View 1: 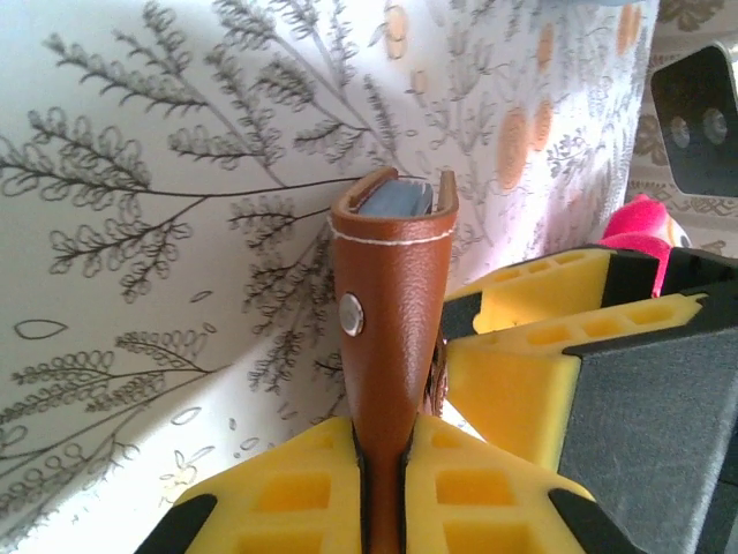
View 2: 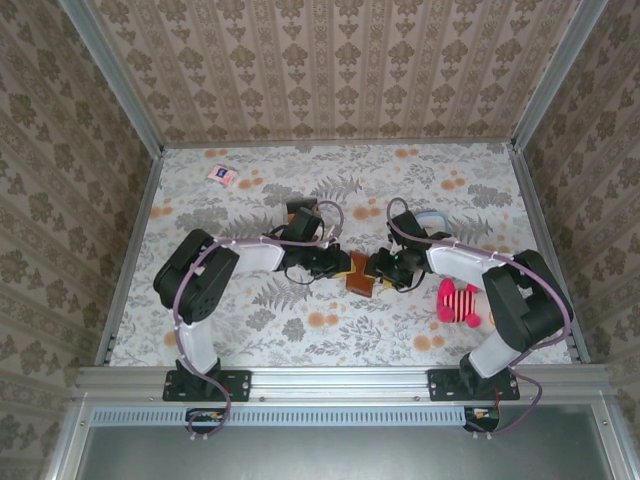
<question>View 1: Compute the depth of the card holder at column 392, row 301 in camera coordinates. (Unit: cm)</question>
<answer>6.5 centimeters</answer>
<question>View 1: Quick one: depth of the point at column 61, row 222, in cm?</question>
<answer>7.2 centimeters</answer>
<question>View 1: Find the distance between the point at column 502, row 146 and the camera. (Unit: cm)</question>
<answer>20.5 centimeters</answer>
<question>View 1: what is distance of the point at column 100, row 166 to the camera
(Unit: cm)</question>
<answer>7.5 centimeters</answer>
